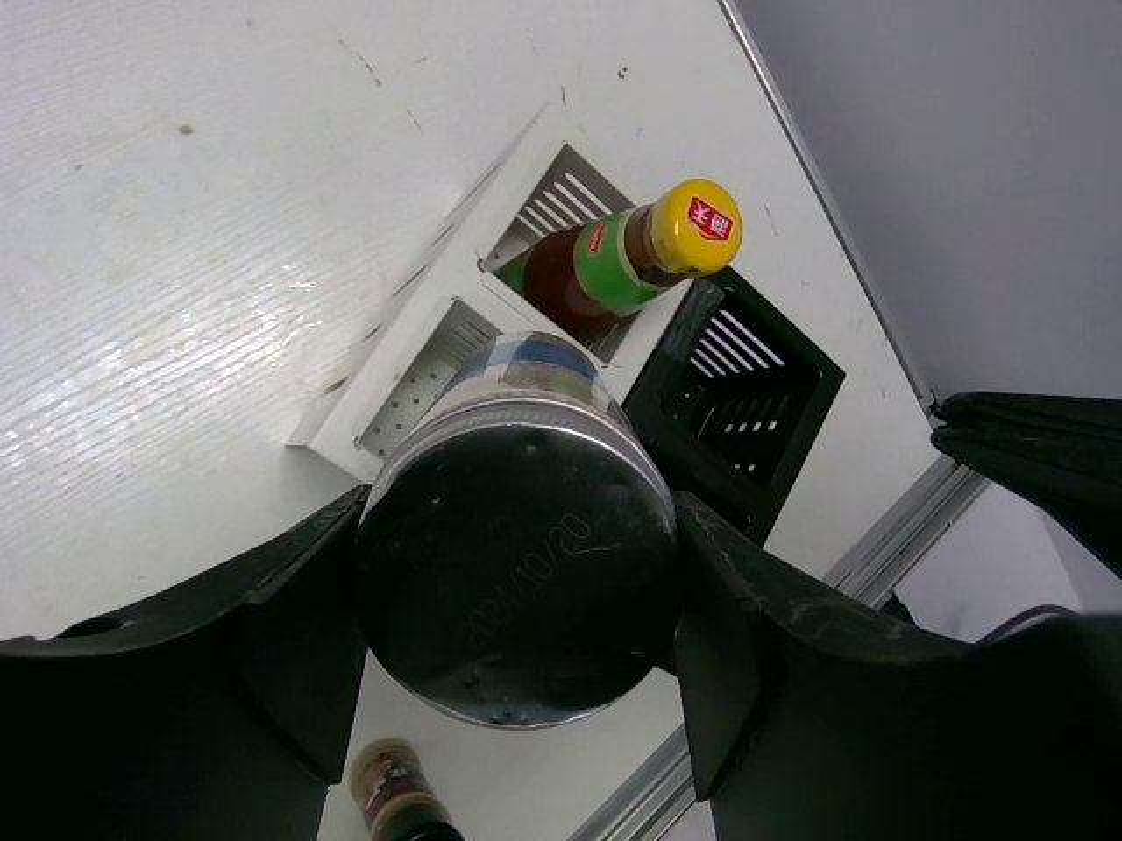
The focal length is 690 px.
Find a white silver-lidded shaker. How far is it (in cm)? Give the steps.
Pixel: (516, 570)
Edges: (363, 632), (653, 461)
Span in pixels = sqrt((653 - 363)**2 + (632 - 461)**2) = 337 px
Real span ~ 5.8 cm
Distance = focal length * real span / span in pixels = 690 * 5.8 / 337 = 11.9 cm
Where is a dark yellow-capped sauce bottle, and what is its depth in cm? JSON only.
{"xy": [623, 263], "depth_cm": 26.4}
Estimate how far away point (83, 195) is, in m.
0.347
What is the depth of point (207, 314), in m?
0.369
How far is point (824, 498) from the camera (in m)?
0.543
